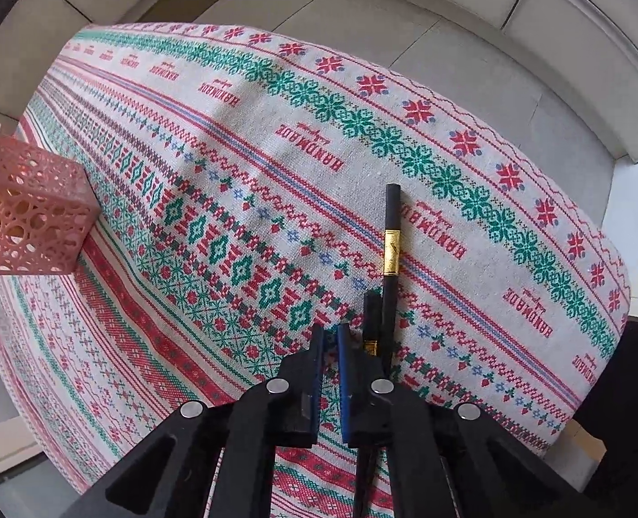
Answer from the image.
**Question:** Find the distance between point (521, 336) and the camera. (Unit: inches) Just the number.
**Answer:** 3.8

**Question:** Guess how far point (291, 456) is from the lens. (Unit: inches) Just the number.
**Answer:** 4.4

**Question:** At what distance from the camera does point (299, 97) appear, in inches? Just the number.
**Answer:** 4.5

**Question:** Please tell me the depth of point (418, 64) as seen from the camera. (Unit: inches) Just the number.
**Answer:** 16.2

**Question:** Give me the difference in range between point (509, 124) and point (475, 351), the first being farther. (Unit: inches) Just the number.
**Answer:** 11.2

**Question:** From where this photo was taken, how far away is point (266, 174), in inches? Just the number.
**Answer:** 4.6

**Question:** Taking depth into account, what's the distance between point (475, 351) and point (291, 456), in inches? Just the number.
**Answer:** 3.9

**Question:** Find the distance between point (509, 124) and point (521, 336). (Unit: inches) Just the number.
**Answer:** 19.3

